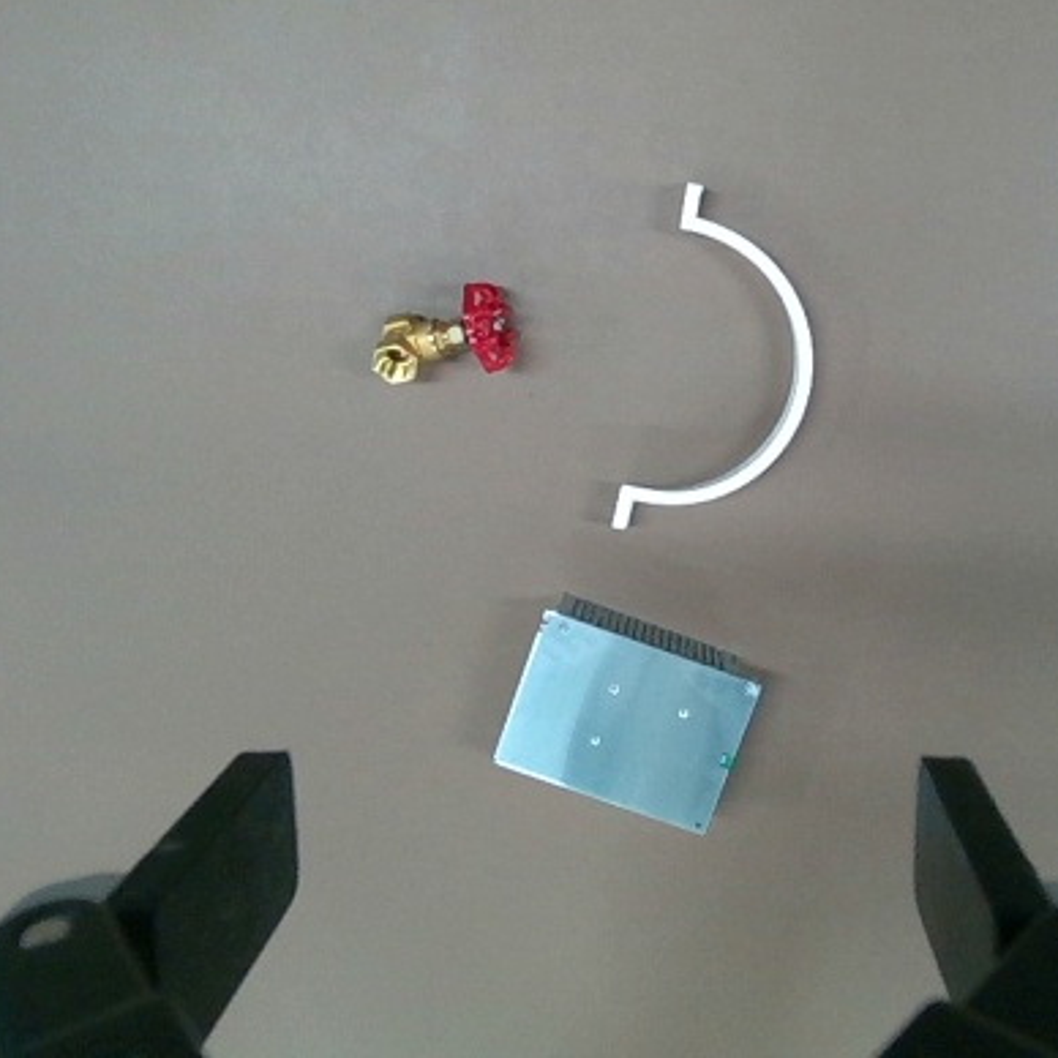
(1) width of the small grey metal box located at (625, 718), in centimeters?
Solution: Roughly 13.1 centimeters.
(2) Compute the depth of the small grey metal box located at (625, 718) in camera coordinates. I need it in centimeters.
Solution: Roughly 60.3 centimeters.
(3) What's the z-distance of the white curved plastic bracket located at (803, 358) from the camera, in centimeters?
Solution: Roughly 59.2 centimeters.
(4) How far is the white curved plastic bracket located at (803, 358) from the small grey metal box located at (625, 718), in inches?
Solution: Roughly 9.0 inches.
